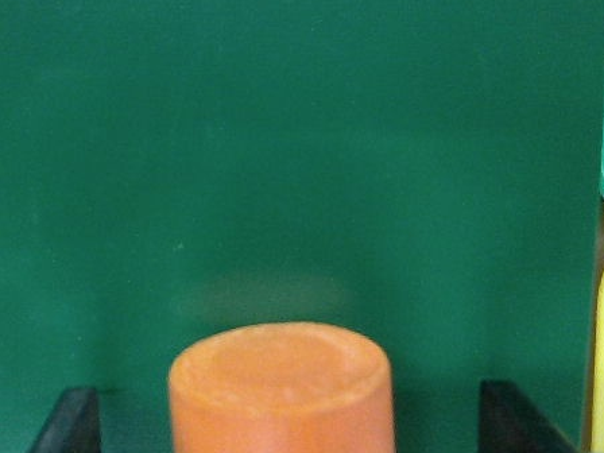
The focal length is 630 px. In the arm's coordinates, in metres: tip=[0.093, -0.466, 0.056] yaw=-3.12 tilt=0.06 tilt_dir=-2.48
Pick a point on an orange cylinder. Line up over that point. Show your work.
Orange cylinder: pixel (282, 405)
Going straight down, the gripper lands at: (284, 398)
Gap right in the picture ≈ -0.005 m
Gap up in the picture ≈ 0.016 m
Picture right, in the arm's axes = (cos(yaw), sin(yaw)) = (cos(-3.12), sin(-3.12)) = (-1.000, -0.022)
Picture up, in the arm's axes = (-sin(yaw), cos(yaw)) = (0.022, -1.000)
Move = gap right × picture right + gap up × picture up = -0.005 × (-1.000, -0.022) + 0.016 × (0.022, -1.000) = (0.005, -0.016) m
Target = tip + move = (0.093, -0.466) + (0.005, -0.016) = (0.098, -0.482) m
Length of the move = √(0.005² + (-0.016)²) = 0.017 m
Lined up before the move (within 0.02 m)? 0.017 < 0.02, so yes
